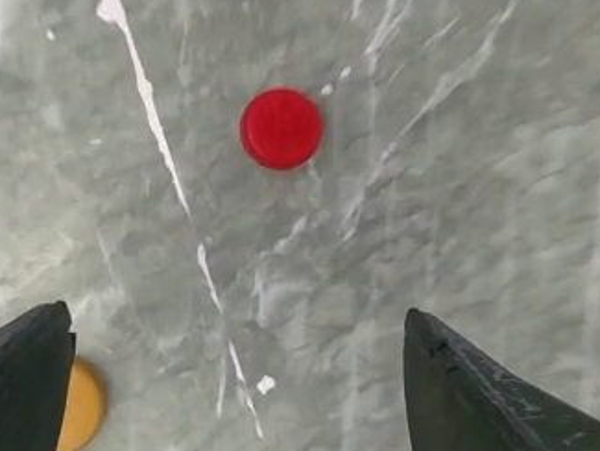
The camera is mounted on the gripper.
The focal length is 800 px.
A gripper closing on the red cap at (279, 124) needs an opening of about 3 cm.
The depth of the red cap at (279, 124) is 31 cm.
